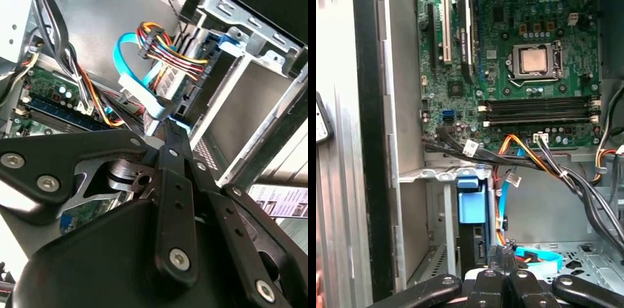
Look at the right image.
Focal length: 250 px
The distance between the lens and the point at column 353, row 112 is 0.390m.
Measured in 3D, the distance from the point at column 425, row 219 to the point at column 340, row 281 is 0.181m.
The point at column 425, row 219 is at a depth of 0.367m.
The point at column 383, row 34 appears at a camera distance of 0.206m.
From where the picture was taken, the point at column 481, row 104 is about 0.335m away.
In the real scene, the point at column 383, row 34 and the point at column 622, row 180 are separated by 0.284m, point to point.
